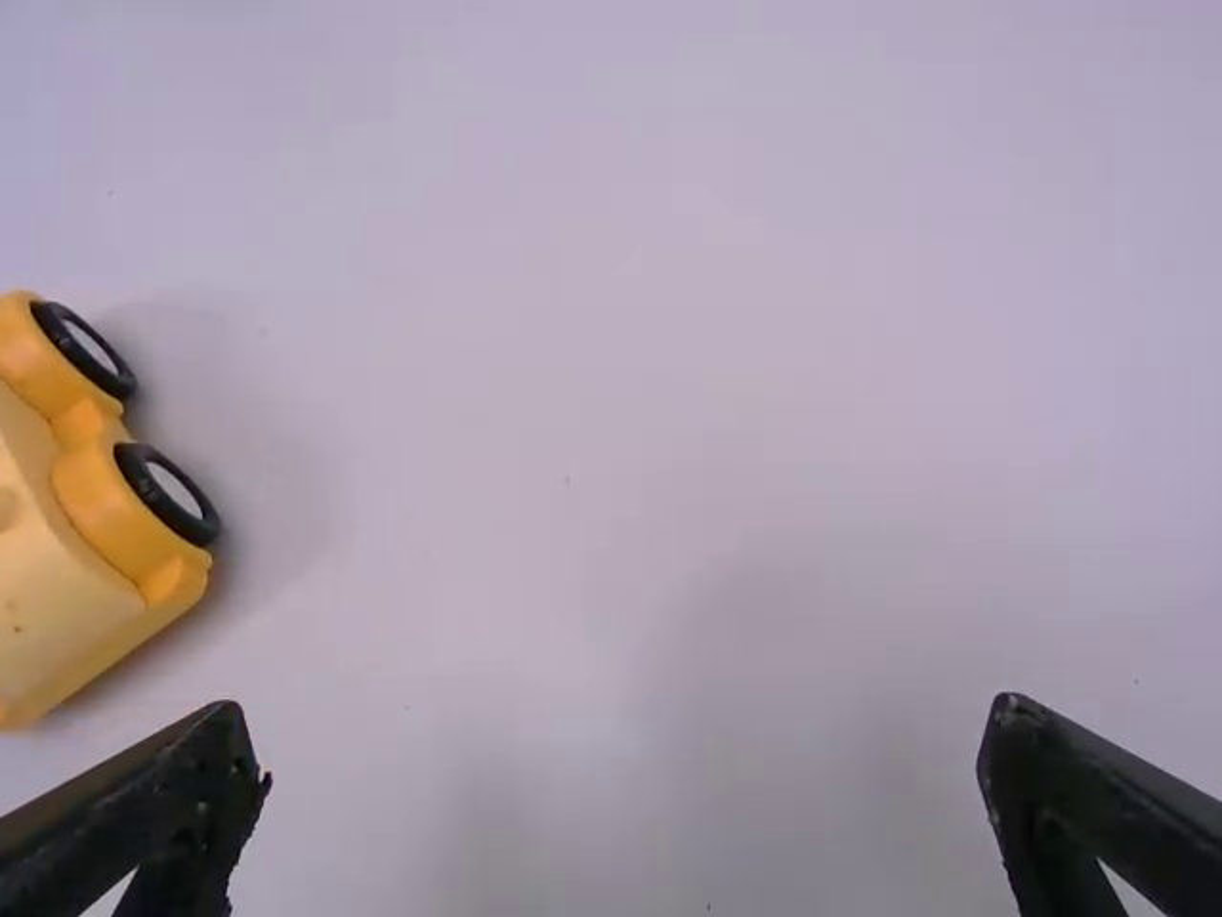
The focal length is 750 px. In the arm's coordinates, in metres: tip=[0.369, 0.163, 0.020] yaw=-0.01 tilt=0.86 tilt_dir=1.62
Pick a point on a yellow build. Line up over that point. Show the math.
Yellow build: pixel (107, 530)
Spot straight below the gripper: (640, 759)
Error right in the picture ≈ -0.100 m
Error up in the picture ≈ 0.040 m
Picture right, in the arm's axes = (cos(yaw), sin(yaw)) = (cos(-0.01), sin(-0.01)) = (1.000, -0.010)
Picture up, in the arm's axes = (-sin(yaw), cos(yaw)) = (0.010, 1.000)
Move = error right × picture right + error up × picture up = -0.100 × (1.000, -0.010) + 0.040 × (0.010, 1.000) = (-0.100, 0.041) m
Target = tip + move = (0.369, 0.163) + (-0.100, 0.041) = (0.269, 0.204) m
Distance to move = √((-0.100)² + 0.041²) = 0.108 m
Already lined up (within 0.02 m)? 0.108 ≥ 0.02, so no
